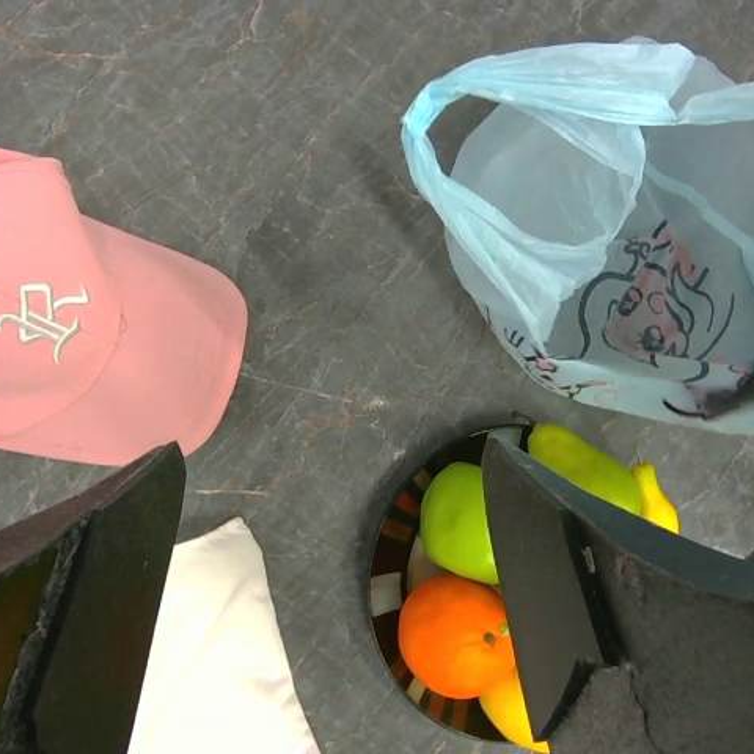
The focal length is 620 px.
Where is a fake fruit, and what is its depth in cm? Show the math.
Pixel: (461, 633)
Opposite edges: (440, 574), (467, 700)
Apparent size = √((467 - 440)² + (700 - 574)²) = 129 px
Actual size ≈ 7.7 cm
Depth = focal length × actual size / apparent size = 620 × 7.7 / 129 = 37.0 cm
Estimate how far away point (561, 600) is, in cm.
9.7
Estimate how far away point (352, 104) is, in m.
0.467
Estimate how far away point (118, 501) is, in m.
0.103
